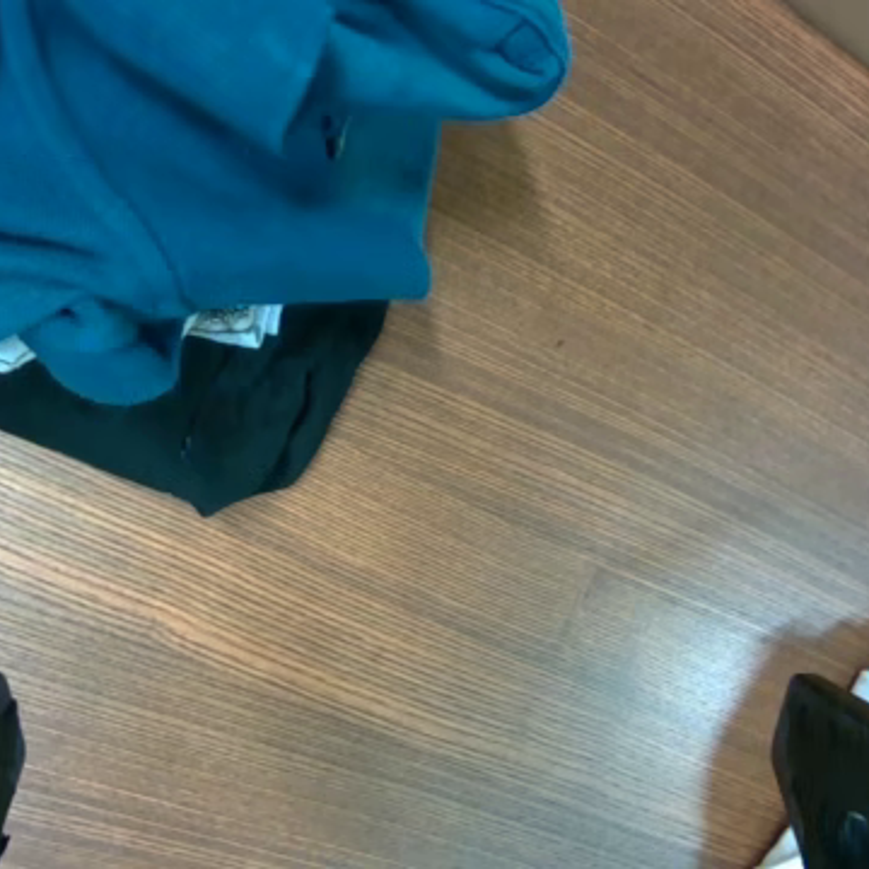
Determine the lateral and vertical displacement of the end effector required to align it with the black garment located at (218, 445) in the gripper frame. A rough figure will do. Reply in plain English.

Move 2 in to the left and 2 in down.

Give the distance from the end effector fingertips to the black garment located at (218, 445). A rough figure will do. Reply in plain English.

Looks like 7 in.

